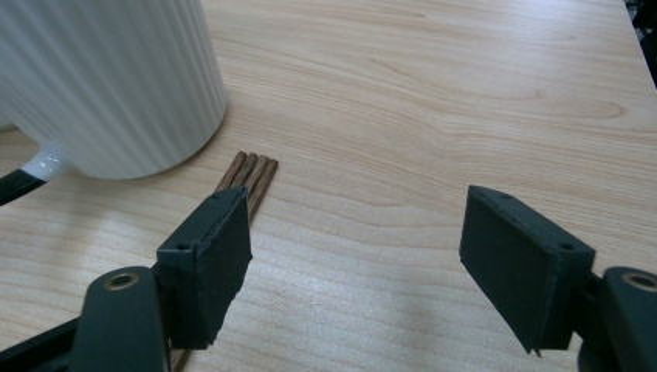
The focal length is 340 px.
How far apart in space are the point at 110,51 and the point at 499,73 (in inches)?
7.67

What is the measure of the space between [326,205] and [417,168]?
0.048 m

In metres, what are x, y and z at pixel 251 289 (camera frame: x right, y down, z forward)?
(-0.029, 0.040, 0.129)

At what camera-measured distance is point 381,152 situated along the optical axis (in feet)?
0.541

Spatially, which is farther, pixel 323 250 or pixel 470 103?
pixel 470 103

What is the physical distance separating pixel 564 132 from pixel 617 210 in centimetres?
4.6

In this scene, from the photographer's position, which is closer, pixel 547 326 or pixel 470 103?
pixel 547 326

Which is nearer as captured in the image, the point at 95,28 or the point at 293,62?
the point at 95,28

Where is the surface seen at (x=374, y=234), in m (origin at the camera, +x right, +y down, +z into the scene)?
(0.020, 0.021, 0.142)

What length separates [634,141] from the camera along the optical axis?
0.557ft

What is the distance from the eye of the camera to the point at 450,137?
0.171 metres

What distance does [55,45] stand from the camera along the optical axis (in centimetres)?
9.5

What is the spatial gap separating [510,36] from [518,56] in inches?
0.82

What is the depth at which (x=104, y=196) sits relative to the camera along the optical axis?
0.152 metres

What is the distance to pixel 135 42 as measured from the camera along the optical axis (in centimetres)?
10.7

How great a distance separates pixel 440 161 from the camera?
162mm

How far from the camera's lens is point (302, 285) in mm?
130
